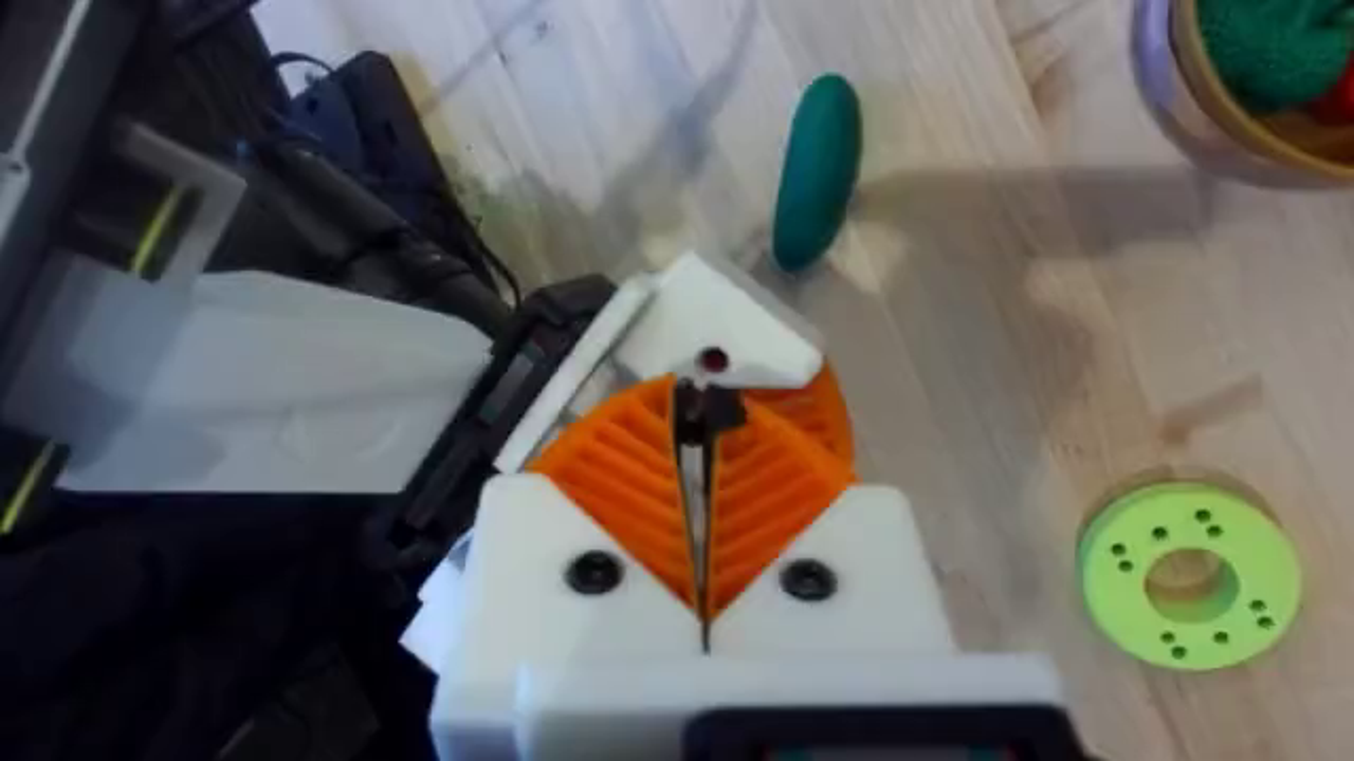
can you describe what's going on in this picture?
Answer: a white and orange gripper is reaching over a pale wooden surface with a few objects spread around it. there's a long rounded object beyond the fingertips, a flat ring with small holes off to the right, and part of a round container in the top right corner. the left side is cluttered with dark equipment, cables and some white material.
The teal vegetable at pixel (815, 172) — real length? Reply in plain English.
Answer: The true length of the teal vegetable at pixel (815, 172), not its pixel size, is 0.090 m.
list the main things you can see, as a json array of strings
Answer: ["white and orange gripper", "elongated rounded object", "flat ring with small holes", "round container with things inside", "dark equipment and cables", "wooden surface"]
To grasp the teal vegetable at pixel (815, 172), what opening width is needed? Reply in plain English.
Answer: Side to side, the width of the teal vegetable at pixel (815, 172) is about 0.035 m.
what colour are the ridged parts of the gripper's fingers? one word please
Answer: orange
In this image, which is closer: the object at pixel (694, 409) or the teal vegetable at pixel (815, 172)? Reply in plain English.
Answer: Checking the object at pixel (694, 409) against the teal vegetable at pixel (815, 172), the one with less depth is the object at pixel (694, 409).
